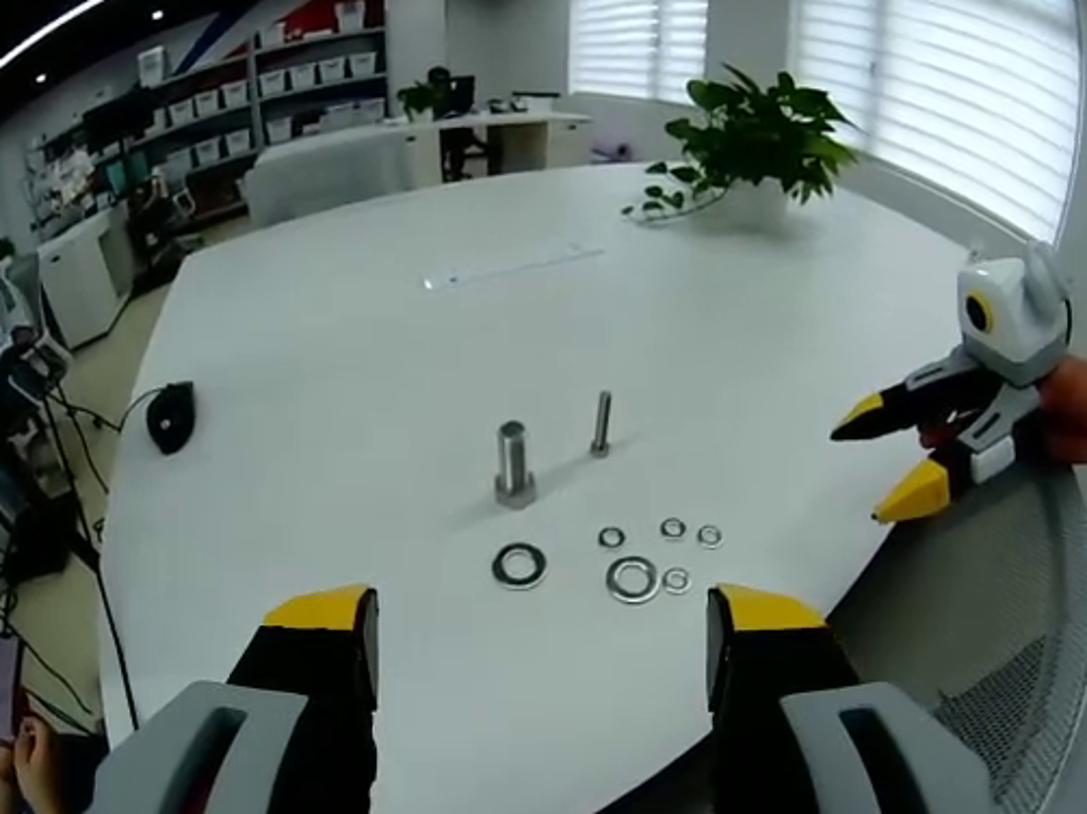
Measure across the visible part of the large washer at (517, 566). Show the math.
Physical size ≈ 3.6 cm
Endpoints: (492, 566), (546, 566)
Size in pixels = 546 − 492 = 54 px
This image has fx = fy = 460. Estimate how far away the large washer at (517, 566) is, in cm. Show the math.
Depth = focal length × physical size / size in pixels = 460 × 3.6 / 54 = 30.7 cm
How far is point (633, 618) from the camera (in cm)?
26.1
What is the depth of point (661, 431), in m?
0.39
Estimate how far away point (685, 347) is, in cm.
49.7
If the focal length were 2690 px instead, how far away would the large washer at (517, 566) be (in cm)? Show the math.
Depth = focal length × physical size / size in pixels = 2690 × 3.6 / 54 = 179.3 cm
